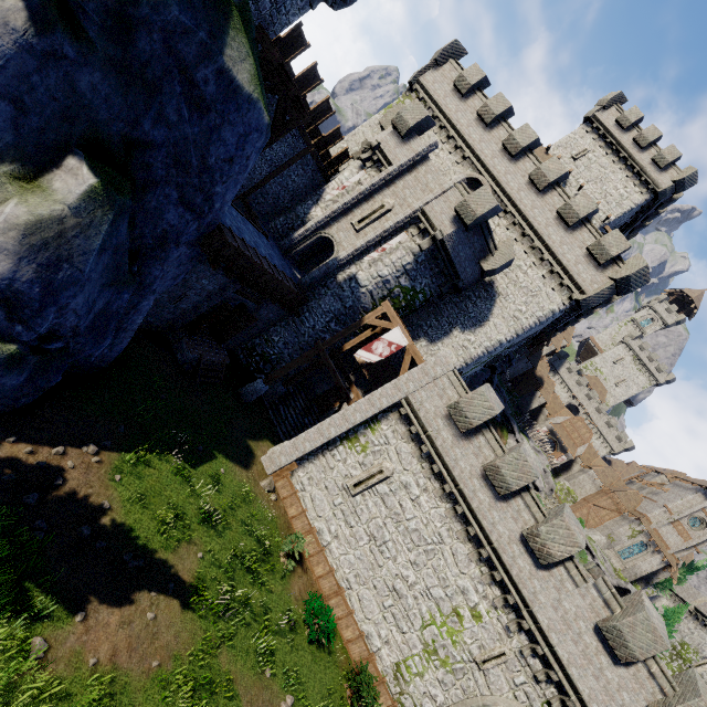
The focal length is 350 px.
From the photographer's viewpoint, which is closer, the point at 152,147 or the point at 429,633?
the point at 152,147

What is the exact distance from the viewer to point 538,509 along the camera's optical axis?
15070mm

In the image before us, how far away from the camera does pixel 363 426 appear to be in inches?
699

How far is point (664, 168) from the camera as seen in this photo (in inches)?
1261

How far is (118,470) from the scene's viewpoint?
1090 centimetres

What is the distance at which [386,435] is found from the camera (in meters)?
17.5

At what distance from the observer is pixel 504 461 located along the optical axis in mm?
15094

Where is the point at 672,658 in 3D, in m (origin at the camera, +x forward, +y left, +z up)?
(31.67, -28.55, -27.37)

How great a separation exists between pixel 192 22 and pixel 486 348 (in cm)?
2033

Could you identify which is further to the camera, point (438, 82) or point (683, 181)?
point (683, 181)

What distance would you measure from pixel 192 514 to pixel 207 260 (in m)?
9.42

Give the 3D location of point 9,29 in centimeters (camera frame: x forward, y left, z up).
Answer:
(620, 603, 568)

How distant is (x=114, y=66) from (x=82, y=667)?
43.0ft

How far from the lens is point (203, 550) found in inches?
477

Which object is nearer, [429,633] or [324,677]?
[324,677]

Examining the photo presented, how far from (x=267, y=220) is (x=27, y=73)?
1781 cm

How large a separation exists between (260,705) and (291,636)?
2.78 meters

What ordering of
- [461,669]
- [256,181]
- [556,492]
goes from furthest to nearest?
[556,492] → [256,181] → [461,669]

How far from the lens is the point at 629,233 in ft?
131

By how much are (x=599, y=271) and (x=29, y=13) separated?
25455 millimetres

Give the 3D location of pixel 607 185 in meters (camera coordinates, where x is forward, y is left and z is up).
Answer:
(33.47, -24.00, 15.95)

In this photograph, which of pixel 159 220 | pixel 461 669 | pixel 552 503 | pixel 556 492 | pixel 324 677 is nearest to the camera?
pixel 159 220

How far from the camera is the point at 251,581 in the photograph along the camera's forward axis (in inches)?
531
